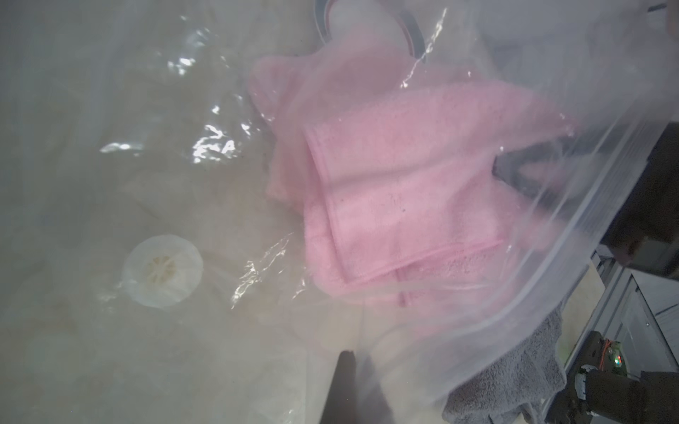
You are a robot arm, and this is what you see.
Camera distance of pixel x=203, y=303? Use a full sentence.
As far as I can tell, pixel x=203, y=303 is 21.8cm from the camera.
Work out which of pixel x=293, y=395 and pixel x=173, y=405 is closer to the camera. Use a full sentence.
Between pixel x=293, y=395 and pixel x=173, y=405, the one closer to the camera is pixel x=173, y=405.
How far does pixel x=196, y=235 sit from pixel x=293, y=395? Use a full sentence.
The actual distance between pixel x=293, y=395 and pixel x=196, y=235 is close to 17.3cm.
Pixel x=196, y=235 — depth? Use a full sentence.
The camera is separated from pixel x=196, y=235 by 22.5cm.
